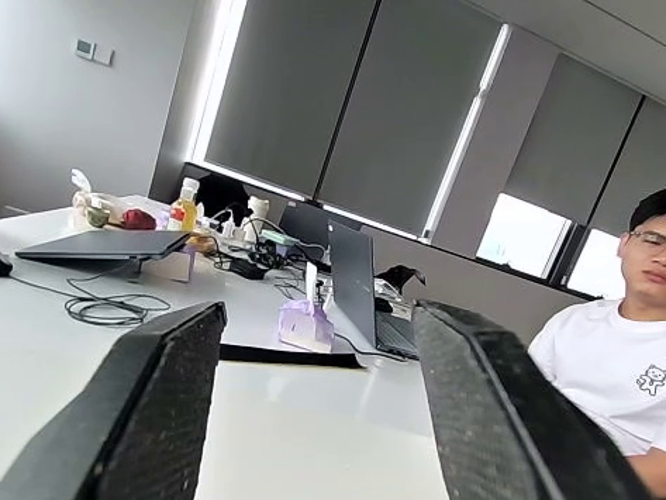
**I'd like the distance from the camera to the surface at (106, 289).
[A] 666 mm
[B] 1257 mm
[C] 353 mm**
[A] 666 mm

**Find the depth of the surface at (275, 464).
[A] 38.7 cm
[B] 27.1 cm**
[A] 38.7 cm

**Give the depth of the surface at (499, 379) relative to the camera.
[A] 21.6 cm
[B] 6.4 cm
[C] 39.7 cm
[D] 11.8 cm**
[B] 6.4 cm

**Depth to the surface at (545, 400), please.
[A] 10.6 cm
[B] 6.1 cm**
[B] 6.1 cm

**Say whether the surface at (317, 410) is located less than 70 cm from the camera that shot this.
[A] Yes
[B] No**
[A] Yes

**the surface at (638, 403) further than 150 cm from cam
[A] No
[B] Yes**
[A] No

